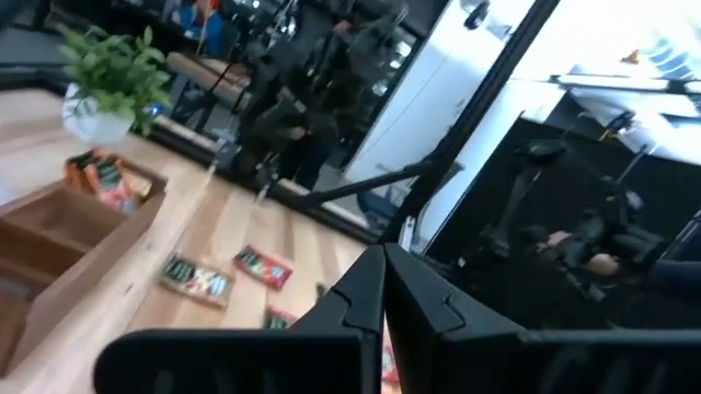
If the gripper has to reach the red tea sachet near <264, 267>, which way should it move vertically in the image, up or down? down
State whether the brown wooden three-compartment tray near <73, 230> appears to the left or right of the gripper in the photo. left
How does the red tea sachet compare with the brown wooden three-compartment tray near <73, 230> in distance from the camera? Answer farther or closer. farther
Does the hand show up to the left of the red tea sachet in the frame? no
